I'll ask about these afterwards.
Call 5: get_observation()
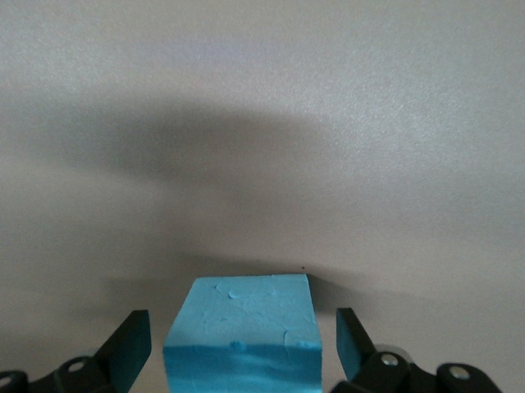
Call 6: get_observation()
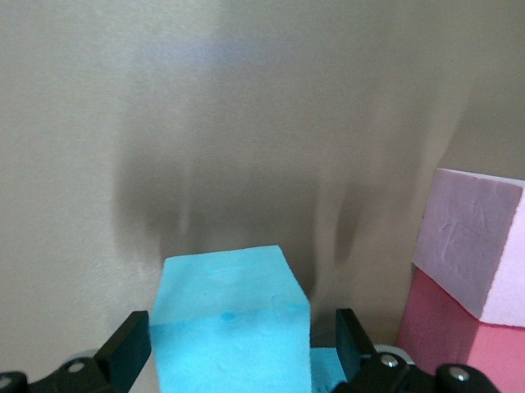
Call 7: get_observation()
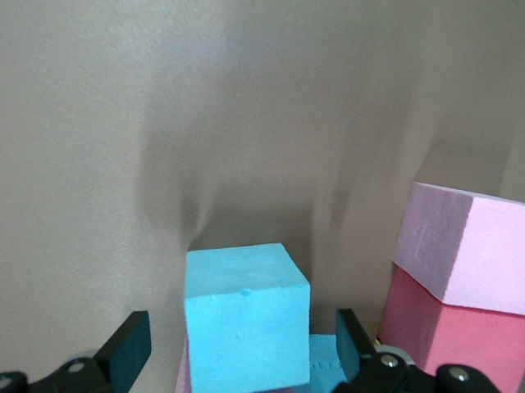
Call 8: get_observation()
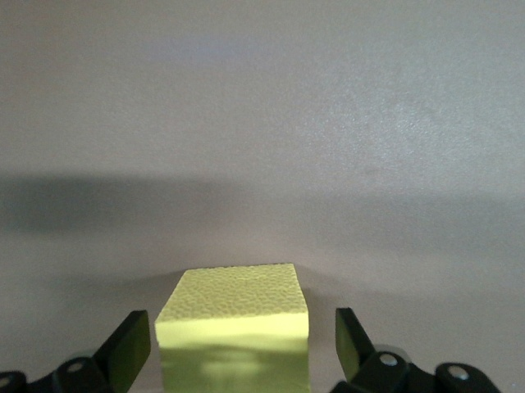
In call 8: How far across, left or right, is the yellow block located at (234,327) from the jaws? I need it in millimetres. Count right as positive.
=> -1
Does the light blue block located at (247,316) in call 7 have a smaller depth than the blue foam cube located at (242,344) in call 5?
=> Nope
